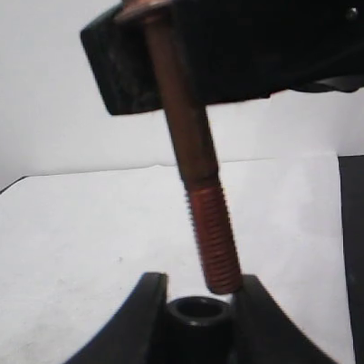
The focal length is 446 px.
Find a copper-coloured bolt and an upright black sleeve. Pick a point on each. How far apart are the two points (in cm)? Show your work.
Copper-coloured bolt: at (189, 143), depth: about 10.1 cm
Upright black sleeve: at (198, 347), depth: about 10.1 cm
Gap in the image plane: about 4.6 cm
Depth gap = 10.1 - 10.1 = 0.0 cm
Distance = sqrt(gap in the image plane^2 + depth gap^2) = sqrt(4.6^2 + 0.0^2) = 4.6 cm
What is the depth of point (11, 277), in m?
0.548
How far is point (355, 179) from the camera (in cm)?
63.0
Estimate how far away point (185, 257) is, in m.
0.519
